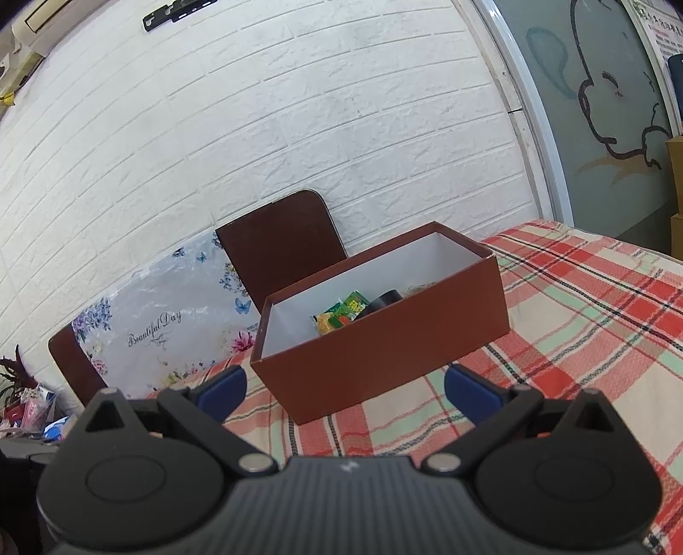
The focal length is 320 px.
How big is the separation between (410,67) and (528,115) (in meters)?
0.280

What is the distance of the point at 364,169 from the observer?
1.825ft

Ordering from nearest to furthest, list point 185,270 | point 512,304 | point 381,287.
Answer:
point 512,304
point 381,287
point 185,270

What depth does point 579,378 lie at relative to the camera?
21.8cm

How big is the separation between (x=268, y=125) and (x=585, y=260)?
56.5 cm

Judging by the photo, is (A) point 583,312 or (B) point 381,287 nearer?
(A) point 583,312

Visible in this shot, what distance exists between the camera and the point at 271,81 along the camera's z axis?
0.480 meters

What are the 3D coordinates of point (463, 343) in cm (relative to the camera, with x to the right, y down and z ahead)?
(12.1, 5.1, 32.1)

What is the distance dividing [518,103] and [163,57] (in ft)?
2.475

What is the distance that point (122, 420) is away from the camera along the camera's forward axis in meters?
0.061

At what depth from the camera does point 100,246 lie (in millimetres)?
514

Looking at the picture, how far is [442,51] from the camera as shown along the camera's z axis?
1.623 feet

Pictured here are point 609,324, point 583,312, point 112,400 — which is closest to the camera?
point 112,400

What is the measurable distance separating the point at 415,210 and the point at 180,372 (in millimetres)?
588

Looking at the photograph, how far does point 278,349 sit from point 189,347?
31.0cm

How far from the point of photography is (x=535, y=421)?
76 millimetres

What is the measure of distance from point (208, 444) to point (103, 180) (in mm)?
686

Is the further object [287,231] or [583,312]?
[287,231]

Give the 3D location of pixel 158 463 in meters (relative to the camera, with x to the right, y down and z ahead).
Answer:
(-0.038, 0.034, 0.049)

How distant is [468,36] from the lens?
486mm

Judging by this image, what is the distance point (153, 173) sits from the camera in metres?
0.495

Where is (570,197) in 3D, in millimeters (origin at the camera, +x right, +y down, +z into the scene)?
(532, -236, 605)
